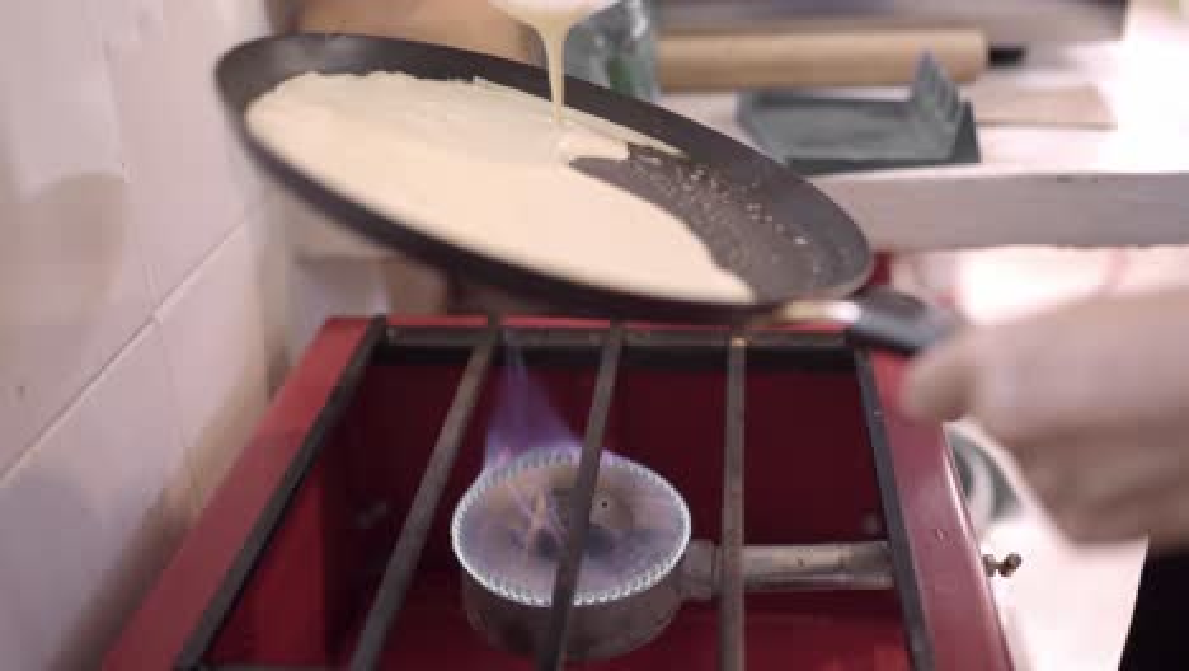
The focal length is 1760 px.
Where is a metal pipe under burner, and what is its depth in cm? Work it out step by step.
Location: (791, 568)
Edges: (684, 570), (890, 565)
Size in pixels = √((890 - 684)² + (570 - 565)²) = 206 px
Physical size ≈ 8.4 cm
Depth = focal length · physical size / size in pixels = 1760 · 8.4 / 206 = 71.8 cm
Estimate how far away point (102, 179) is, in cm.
71.0
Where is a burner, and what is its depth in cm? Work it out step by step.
Location: (537, 529)
Edges: (453, 529), (689, 527)
Size in pixels = √((689 - 453)² + (529 - 527)²) = 236 px
Physical size ≈ 10.0 cm
Depth = focal length · physical size / size in pixels = 1760 · 10.0 / 236 = 74.6 cm
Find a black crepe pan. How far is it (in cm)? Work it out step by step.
Location: (725, 171)
Edges: (217, 69), (948, 324)
Size in pixels = √((948 - 217)² + (324 - 69)²) = 774 px
Physical size ≈ 31.3 cm
Depth = focal length · physical size / size in pixels = 1760 · 31.3 / 774 = 71.2 cm
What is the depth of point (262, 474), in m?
0.756
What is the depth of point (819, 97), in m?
1.107
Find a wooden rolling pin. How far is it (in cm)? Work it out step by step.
Location: (814, 57)
Edges: (659, 64), (987, 52)
Size in pixels = √((987 - 659)² + (64 - 52)²) = 328 px
Physical size ≈ 21.0 cm
Depth = focal length · physical size / size in pixels = 1760 · 21.0 / 328 = 112.7 cm
